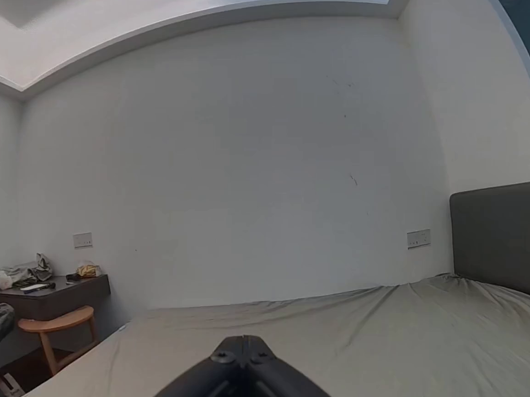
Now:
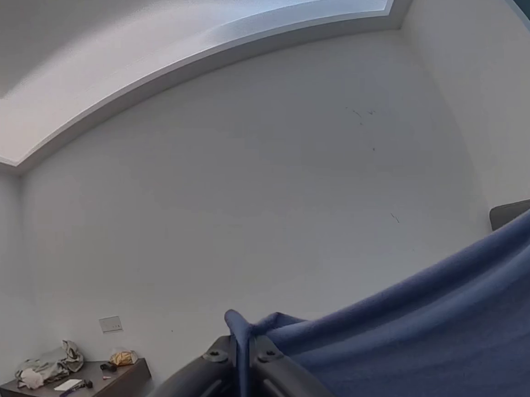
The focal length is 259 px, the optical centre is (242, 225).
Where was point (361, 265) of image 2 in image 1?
[314, 214]
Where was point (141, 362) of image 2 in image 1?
[103, 277]
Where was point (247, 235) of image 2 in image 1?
[215, 171]
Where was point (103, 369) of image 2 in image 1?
[68, 278]
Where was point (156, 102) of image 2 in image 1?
[159, 48]
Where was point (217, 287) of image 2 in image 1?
[181, 213]
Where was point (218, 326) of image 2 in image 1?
[177, 250]
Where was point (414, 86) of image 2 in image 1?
[397, 70]
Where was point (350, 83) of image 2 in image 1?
[335, 57]
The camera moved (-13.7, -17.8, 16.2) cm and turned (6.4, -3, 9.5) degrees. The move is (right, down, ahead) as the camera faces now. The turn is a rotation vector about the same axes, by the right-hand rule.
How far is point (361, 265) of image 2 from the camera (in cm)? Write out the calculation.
In image 1: (314, 214)
Lens distortion: too large to triangulate
Depth by eye ≈ 124.3 cm
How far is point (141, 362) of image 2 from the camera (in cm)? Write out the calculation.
In image 1: (103, 277)
Lens distortion: too large to triangulate
Depth by eye ≈ 136.5 cm
